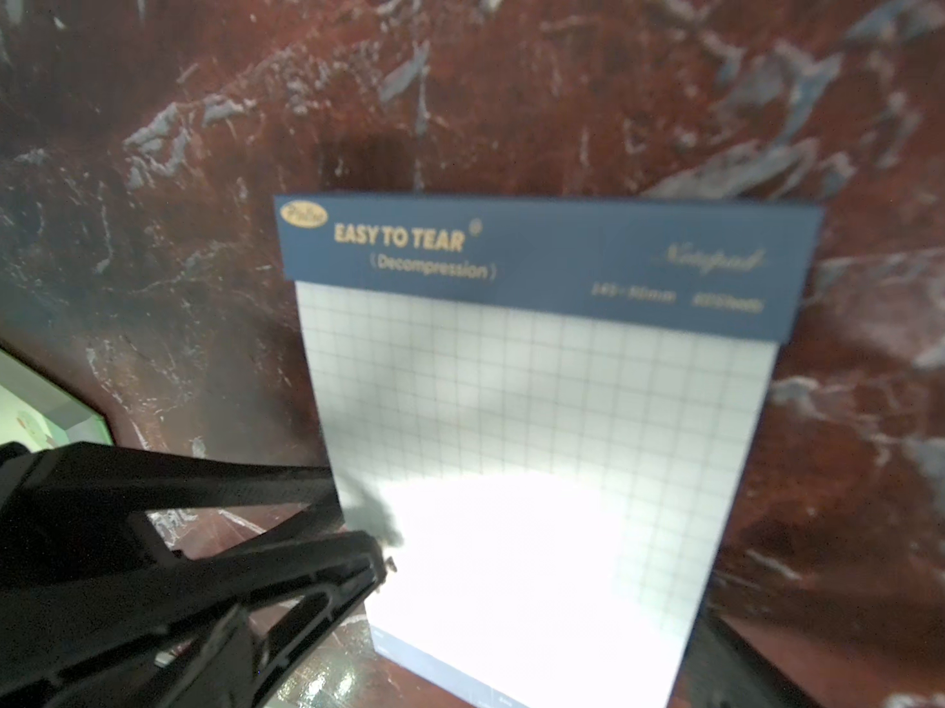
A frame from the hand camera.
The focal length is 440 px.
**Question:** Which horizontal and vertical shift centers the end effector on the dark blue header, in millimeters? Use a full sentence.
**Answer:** In the plane at right angles to the fingers, the tool must move to align with the dark blue header by 3 millimeters right and 75 millimeters up.

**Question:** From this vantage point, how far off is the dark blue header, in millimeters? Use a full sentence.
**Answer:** The estimated depth of the dark blue header from the camera is 72 millimeters.

